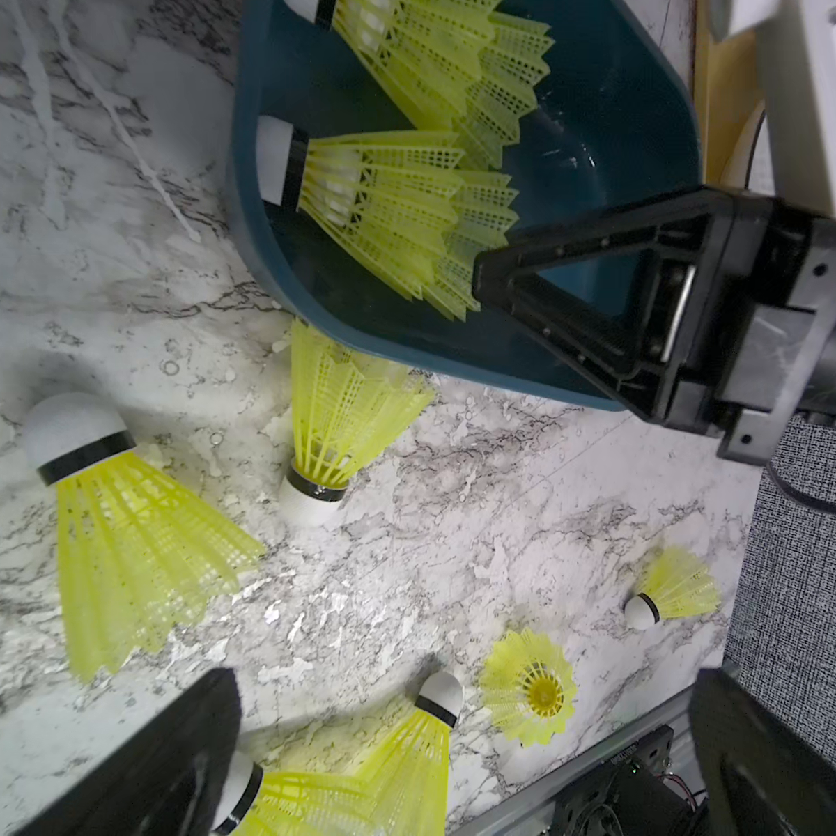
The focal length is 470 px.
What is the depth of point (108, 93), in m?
0.152
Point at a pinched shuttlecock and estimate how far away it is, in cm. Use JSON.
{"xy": [528, 689], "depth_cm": 32.4}
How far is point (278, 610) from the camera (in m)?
0.219
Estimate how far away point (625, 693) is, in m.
0.457
